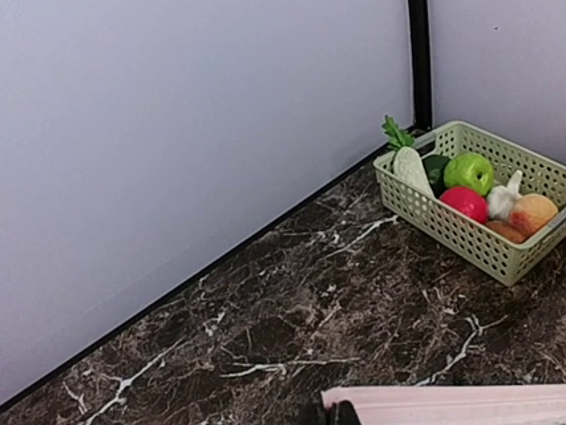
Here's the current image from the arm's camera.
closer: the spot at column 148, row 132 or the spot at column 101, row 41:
The spot at column 101, row 41.
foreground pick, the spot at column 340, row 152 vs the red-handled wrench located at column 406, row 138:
Not in this picture.
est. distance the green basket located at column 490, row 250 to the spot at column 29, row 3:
63.8 cm.
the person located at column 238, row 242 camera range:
Not in frame.
